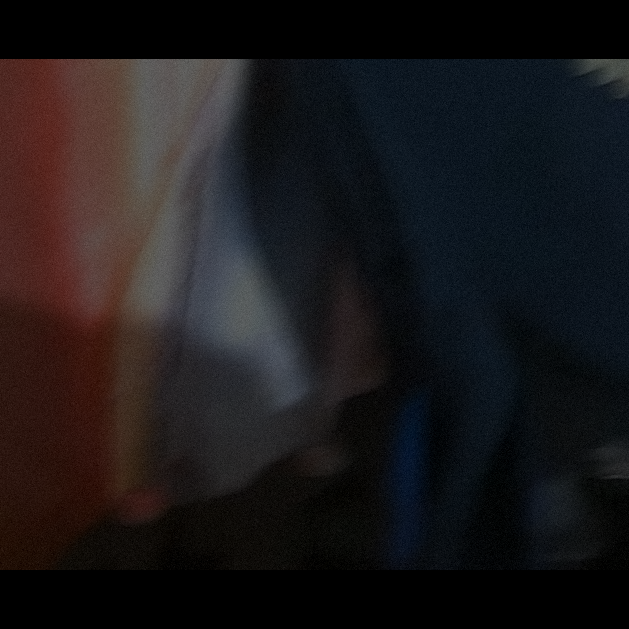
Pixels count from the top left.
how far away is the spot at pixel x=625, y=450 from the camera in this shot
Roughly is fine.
8 cm.
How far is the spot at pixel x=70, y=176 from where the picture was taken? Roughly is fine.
14 cm.
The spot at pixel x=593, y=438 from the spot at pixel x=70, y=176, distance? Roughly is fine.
13 cm.
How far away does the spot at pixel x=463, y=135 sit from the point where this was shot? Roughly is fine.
13 cm.
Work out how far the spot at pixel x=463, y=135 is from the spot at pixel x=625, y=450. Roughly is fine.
8 cm.
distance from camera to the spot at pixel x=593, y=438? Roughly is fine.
8 cm.
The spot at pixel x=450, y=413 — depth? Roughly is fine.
10 cm.
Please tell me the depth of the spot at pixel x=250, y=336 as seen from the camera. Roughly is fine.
13 cm.
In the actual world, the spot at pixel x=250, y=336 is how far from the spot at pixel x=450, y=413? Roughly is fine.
5 cm.
